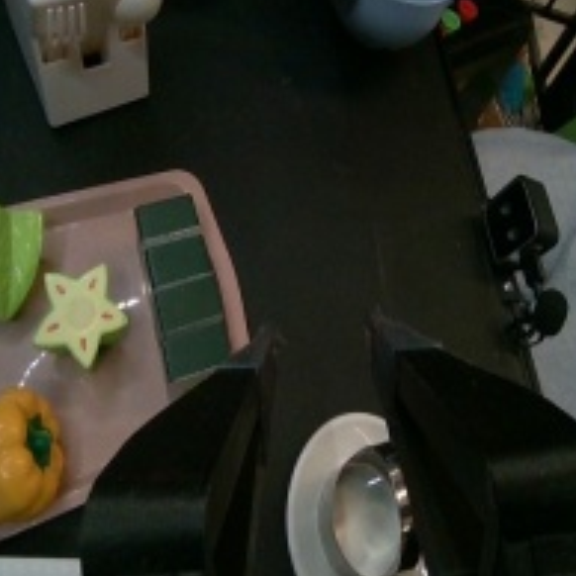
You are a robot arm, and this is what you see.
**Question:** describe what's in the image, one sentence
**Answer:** A black gripper is over a dark table with a tray of toy food, a white utensil holder, and a shiny metal container on a round white dish.

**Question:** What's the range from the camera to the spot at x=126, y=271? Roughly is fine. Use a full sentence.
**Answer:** The camera sees the spot at x=126, y=271 at a depth of 35cm.

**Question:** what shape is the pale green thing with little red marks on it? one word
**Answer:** Star

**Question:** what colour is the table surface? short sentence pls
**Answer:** The table surface is black.

